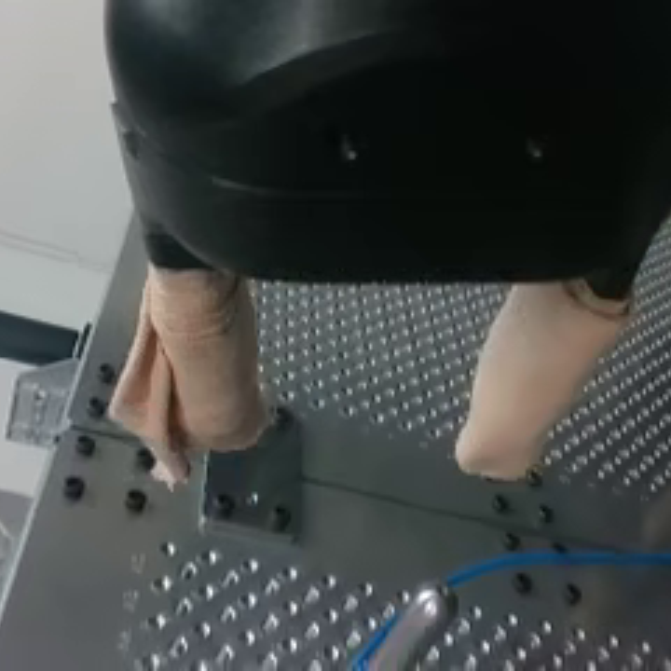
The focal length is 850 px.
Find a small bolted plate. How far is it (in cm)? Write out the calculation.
Pixel: (255, 496)
Endpoints: (208, 467), (301, 473)
Span in the image = √((301 − 208)² + (473 − 467)²) = 93 px
Physical span ≈ 5.2 cm
Distance = focal length × physical span ÷ span in the image = 850 × 5.2 ÷ 93 = 47.5 cm
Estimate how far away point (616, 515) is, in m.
0.544
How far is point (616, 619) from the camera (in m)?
0.469
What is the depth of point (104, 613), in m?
0.363
